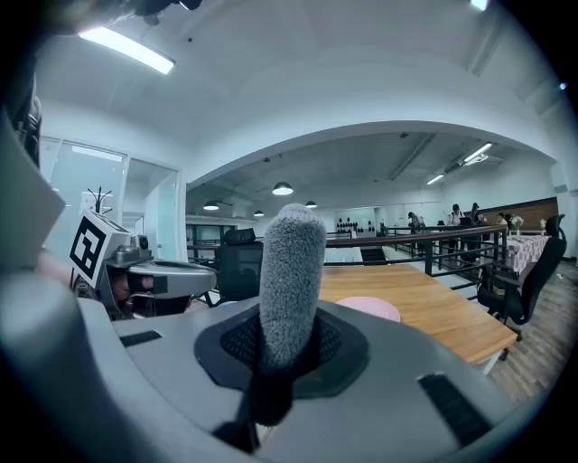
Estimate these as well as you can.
Is the distance from the camera to the grey cloth at x=291, y=271 smaller than the distance from the camera to the spot at x=350, y=108? Write 1 for yes and 0 for no.
1
Tell me the distance between the grey cloth at x=291, y=271 and the spot at x=349, y=264. Tell me briefly.
Somewhere around 4 feet.
Measure how far the spot at x=317, y=245 and the spot at x=169, y=244 are from each other. Tell me briefly.
Estimated: 10 feet.
How far does the spot at x=338, y=199 lie from the point of view of this shot? Tell me briefly.
Maybe 16 feet.
Given the spot at x=370, y=179 and the spot at x=169, y=244, return the one closer to the camera. Answer in a sentence.
It looks like the spot at x=169, y=244 is nearer.
Find the depth of the spot at x=349, y=264. Tell me briefly.
Somewhere near 4 feet.
From the viewpoint of this shot, is the spot at x=250, y=207 under 30 feet away? Write 1 for yes and 0 for no.
1
